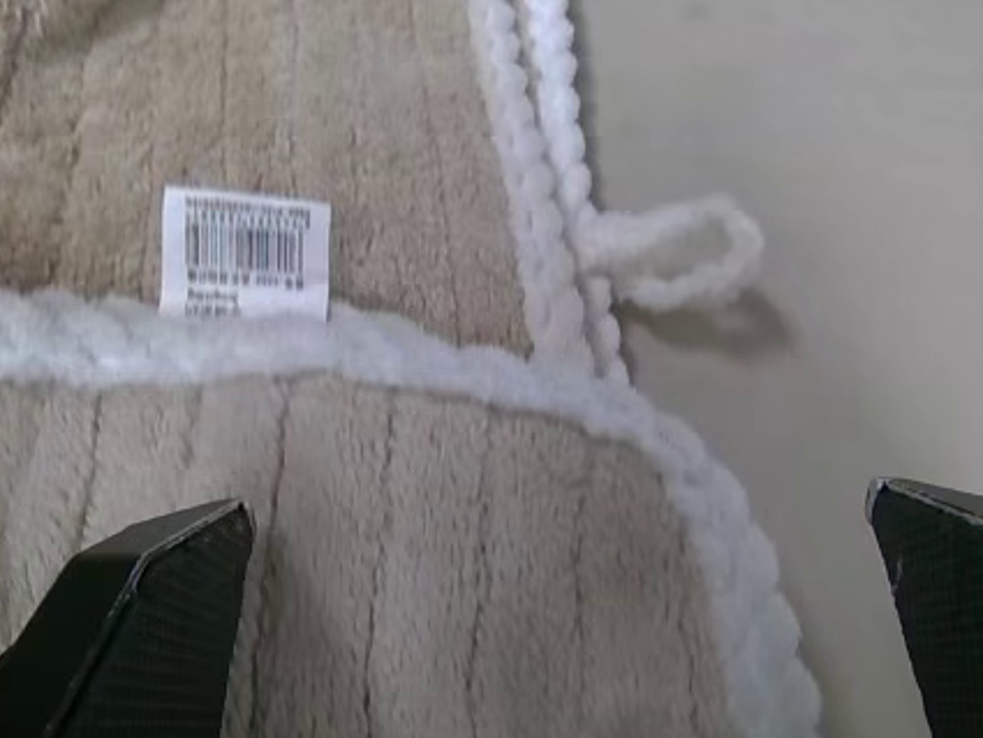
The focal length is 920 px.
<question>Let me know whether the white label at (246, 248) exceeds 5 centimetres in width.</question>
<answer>no</answer>
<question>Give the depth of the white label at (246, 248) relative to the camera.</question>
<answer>about 0.129 metres</answer>
